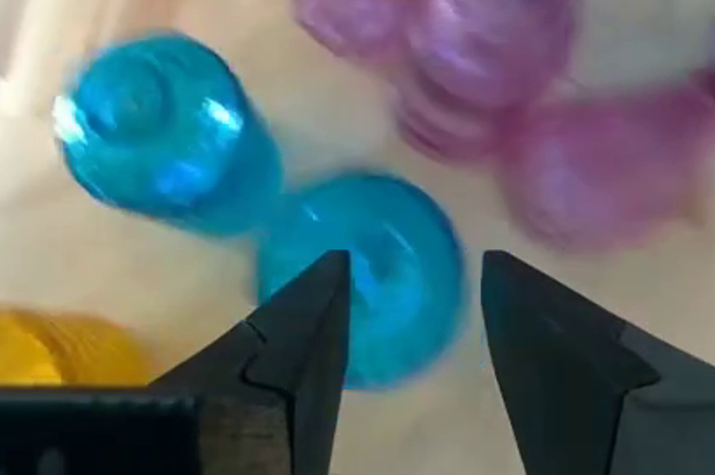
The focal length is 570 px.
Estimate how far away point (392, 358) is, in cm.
17.1
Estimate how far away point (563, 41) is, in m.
0.183
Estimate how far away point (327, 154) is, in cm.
27.1
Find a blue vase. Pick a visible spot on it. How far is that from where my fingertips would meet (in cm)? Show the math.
Where the fingertips would meet: at (425, 276), depth ~ 11.0 cm
Blue vase: at (165, 138), depth ~ 17.6 cm
Ahead = object depth - fingertip depth = 17.6 - 11.0 = 6.6 cm
Right of the fingertips ~ -7.5 cm
Down from the fingertips ~ -3.1 cm
Distance = sqrt(ahead**2 + right**2 + down**2) = sqrt(6.6**2 + (-7.5)**2 + (-3.1)**2) = 10.5 cm
